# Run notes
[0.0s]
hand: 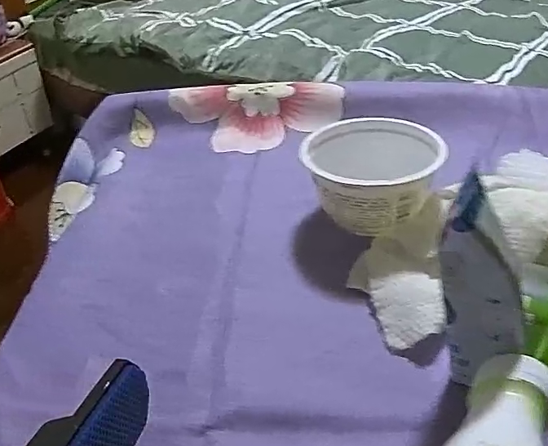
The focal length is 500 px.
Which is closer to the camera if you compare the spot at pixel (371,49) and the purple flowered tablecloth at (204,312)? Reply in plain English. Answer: The purple flowered tablecloth at (204,312) is closer.
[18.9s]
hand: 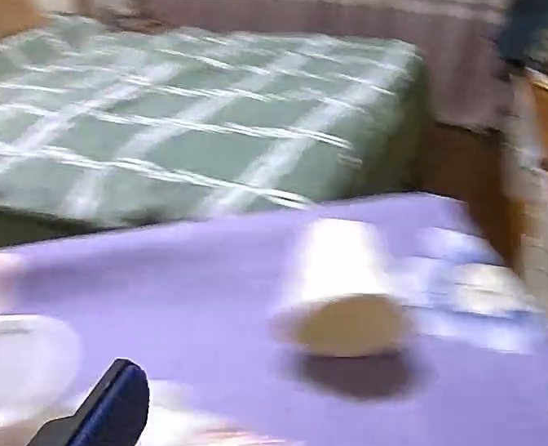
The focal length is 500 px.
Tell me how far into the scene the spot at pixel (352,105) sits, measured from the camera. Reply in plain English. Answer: Somewhere near 52.0 inches.
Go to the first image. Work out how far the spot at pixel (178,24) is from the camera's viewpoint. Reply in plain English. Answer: I'd estimate 51.5 inches.
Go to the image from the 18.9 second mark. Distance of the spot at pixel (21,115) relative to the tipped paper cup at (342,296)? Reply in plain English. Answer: About 52.9 inches, straight-line.
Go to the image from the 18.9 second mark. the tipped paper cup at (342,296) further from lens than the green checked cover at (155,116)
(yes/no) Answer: No
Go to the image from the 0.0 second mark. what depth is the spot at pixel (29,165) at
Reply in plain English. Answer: The spot at pixel (29,165) sits about 76.2 inches away.
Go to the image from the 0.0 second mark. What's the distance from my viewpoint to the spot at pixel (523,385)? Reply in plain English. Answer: It's roughly 7.4 inches from the lens.
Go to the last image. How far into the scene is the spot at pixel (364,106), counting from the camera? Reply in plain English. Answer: Maybe 53.4 inches.
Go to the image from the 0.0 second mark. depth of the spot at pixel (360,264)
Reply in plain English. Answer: The spot at pixel (360,264) sits about 12.0 inches away.
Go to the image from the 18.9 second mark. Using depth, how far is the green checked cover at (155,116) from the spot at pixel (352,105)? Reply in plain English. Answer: Roughly 20.7 inches in a straight line.
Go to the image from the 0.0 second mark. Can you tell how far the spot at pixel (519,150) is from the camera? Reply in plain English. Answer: I'd estimate 15.5 inches.
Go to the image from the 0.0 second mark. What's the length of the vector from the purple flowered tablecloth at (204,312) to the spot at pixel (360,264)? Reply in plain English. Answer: That's roughly 3.9 inches.
